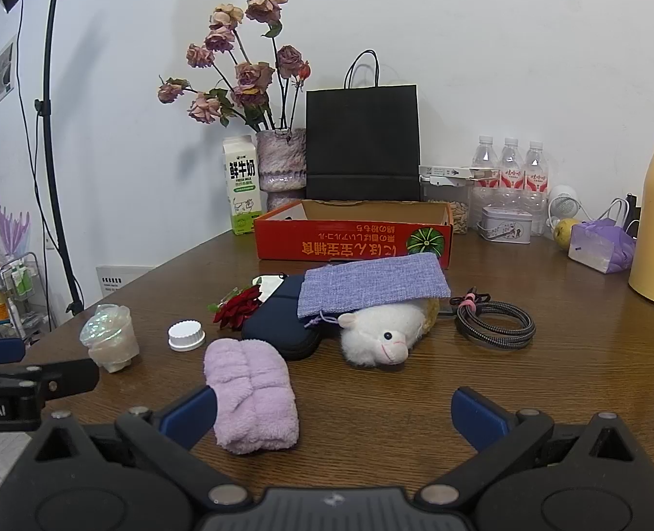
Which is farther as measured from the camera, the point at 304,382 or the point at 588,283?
the point at 588,283

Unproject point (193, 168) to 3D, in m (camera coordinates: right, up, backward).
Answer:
(-0.401, 0.300, -1.010)

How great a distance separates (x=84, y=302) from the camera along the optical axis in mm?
1362

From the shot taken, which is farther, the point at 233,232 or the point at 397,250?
the point at 233,232

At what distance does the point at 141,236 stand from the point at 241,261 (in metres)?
0.724

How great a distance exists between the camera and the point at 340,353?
33.2 cm

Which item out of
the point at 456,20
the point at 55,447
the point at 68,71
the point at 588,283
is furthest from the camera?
the point at 68,71

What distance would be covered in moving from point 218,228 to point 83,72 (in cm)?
89.8

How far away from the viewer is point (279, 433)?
0.204 m

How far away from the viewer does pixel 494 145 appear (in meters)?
0.757

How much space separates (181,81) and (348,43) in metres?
0.417

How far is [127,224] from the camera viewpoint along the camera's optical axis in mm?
1148

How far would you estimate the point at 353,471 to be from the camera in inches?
7.79

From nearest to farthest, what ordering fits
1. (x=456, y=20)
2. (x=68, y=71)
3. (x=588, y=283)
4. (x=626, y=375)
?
(x=626, y=375) < (x=588, y=283) < (x=456, y=20) < (x=68, y=71)

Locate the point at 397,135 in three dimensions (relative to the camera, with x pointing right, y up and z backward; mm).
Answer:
(145, 276, -714)

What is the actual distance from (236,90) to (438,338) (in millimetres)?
642

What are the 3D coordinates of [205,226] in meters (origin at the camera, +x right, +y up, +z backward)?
(-0.370, 0.124, -1.059)

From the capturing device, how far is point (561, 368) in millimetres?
276

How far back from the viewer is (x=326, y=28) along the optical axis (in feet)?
2.549

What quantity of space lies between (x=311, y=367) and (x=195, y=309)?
209 mm

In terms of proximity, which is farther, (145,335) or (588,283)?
(588,283)

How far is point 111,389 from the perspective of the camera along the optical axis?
0.925 feet

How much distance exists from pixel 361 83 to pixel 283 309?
678 millimetres
